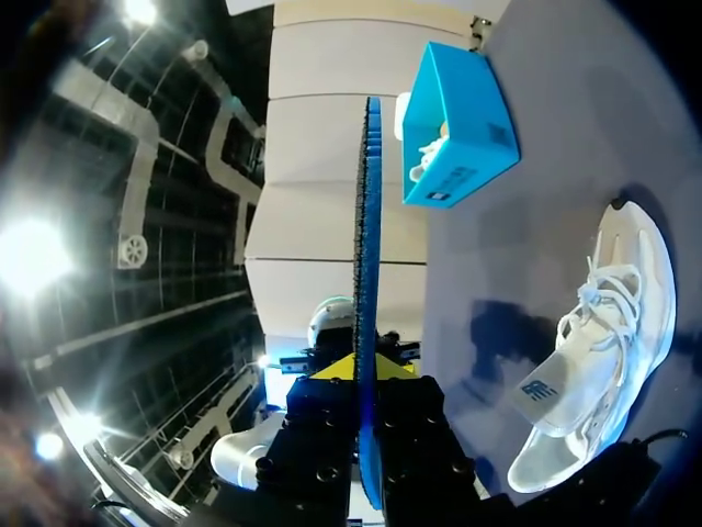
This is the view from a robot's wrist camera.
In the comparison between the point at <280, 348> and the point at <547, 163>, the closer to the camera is the point at <547, 163>.
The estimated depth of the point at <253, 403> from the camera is 6.51 meters.
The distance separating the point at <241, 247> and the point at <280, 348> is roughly 5.38 meters.
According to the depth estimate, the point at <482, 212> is 0.46 meters from the camera.
